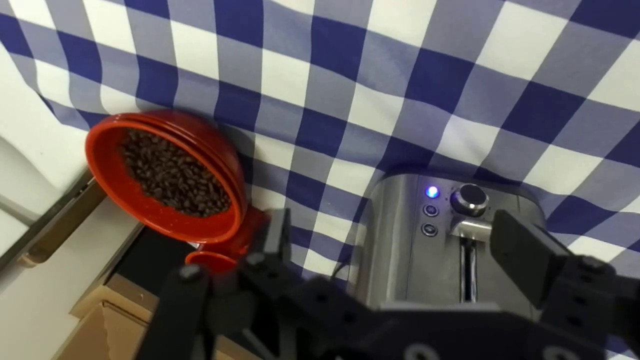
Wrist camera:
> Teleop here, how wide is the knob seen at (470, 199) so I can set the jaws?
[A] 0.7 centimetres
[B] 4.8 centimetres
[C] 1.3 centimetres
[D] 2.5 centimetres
[D] 2.5 centimetres
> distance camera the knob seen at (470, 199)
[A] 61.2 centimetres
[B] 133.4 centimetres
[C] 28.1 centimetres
[C] 28.1 centimetres
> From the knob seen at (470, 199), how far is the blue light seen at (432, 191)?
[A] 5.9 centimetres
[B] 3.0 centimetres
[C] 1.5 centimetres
[B] 3.0 centimetres
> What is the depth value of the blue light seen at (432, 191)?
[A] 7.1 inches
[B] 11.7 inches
[B] 11.7 inches
